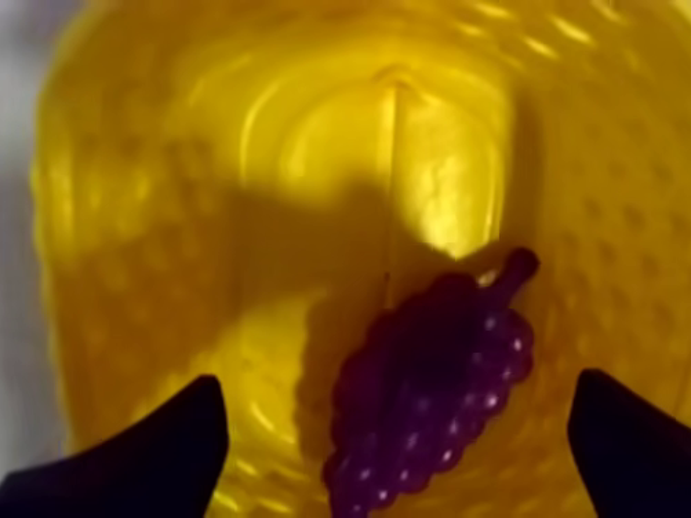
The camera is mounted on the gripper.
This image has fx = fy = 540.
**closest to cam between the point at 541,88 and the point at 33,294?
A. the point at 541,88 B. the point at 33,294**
A. the point at 541,88

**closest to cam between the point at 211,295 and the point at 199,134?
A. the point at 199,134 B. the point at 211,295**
A. the point at 199,134

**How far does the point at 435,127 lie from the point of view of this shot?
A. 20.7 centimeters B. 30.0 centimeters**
A. 20.7 centimeters

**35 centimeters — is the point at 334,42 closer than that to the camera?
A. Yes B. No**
A. Yes

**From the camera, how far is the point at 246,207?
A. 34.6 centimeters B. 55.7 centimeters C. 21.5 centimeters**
C. 21.5 centimeters

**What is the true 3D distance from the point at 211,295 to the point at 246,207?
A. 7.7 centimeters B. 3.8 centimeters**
B. 3.8 centimeters

